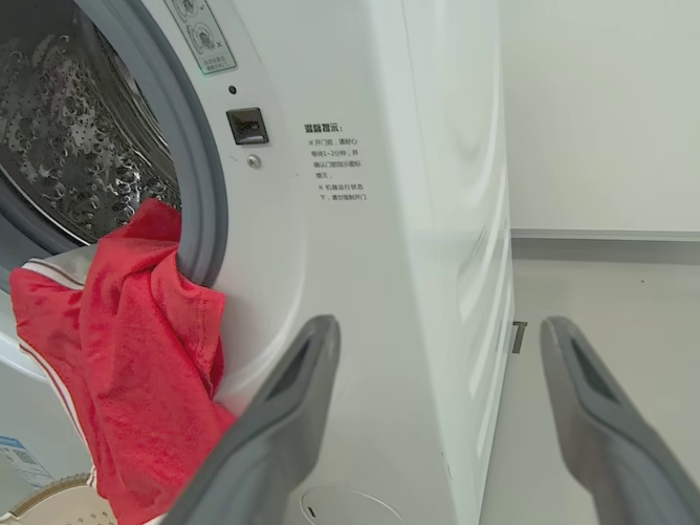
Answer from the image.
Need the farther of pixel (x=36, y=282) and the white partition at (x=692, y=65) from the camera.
The white partition at (x=692, y=65).
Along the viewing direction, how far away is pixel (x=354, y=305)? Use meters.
0.349 meters.
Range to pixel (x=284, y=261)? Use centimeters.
36.7 centimeters.
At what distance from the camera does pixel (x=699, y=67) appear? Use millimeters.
744 millimeters.
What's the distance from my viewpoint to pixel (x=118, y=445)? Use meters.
0.434 meters.
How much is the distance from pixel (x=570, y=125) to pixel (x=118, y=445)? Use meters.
0.801 meters.
